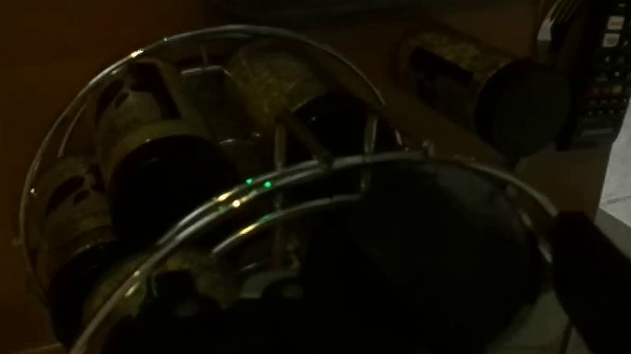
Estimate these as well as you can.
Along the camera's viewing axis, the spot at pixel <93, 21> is 28.7 cm out.
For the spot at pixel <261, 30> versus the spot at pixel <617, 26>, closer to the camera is the spot at pixel <261, 30>.
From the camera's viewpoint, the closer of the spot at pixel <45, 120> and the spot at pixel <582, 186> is the spot at pixel <45, 120>.
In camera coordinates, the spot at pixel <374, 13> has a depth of 33.4 cm.
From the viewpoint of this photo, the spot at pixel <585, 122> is 40.5 cm away.
